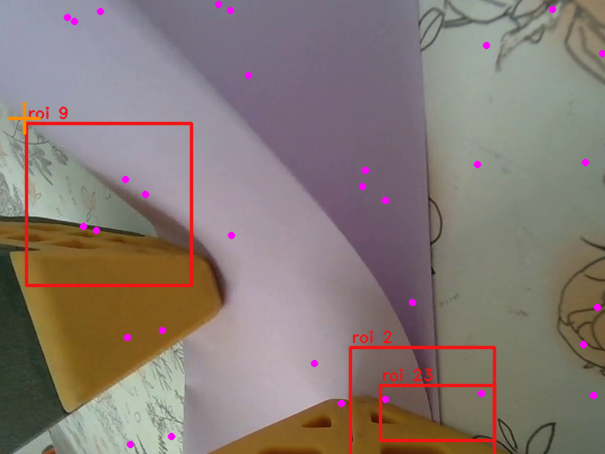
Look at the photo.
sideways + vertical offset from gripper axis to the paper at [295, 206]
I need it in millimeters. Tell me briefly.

That's 11 mm to the left and 45 mm up.

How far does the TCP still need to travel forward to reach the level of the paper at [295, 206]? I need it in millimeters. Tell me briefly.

8 mm or so.

